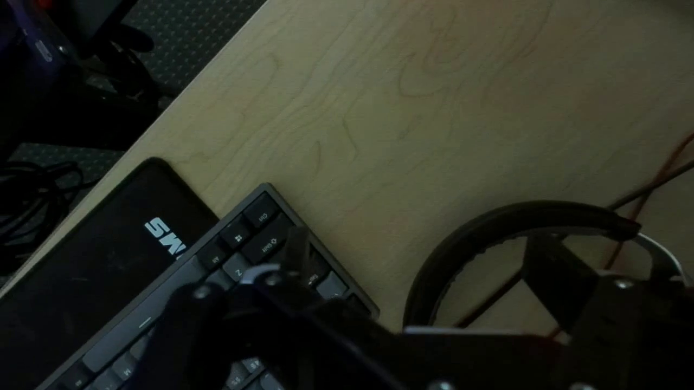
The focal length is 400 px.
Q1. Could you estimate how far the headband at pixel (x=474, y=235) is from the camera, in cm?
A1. about 27.2 centimetres

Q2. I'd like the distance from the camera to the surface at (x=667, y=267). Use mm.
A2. about 293 millimetres

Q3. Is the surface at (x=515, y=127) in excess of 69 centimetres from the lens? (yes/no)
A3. no

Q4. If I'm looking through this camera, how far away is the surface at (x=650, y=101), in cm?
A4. about 30.5 centimetres

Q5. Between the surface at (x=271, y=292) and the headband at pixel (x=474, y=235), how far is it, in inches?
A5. about 7.7 inches

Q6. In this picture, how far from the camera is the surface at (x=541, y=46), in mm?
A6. about 304 millimetres

